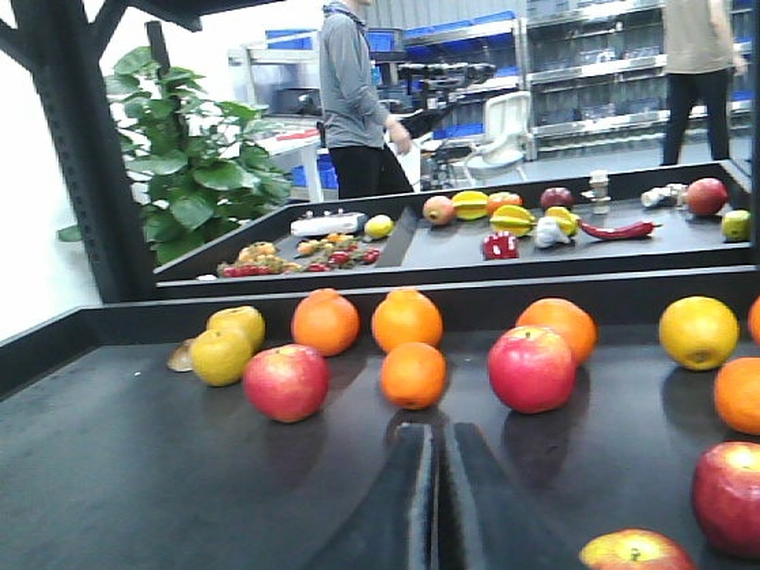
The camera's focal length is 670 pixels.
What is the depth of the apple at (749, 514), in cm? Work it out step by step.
Real size ≈ 8.0 cm
Opposite edges: (749, 442), (749, 558)
Apparent size = 558 - 442 = 116 px
Distance from the camera = focal length · real size / apparent size = 670 · 8.0 / 116 = 46.2 cm
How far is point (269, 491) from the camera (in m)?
0.66
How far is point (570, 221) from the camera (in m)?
1.36
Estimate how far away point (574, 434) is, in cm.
67.9
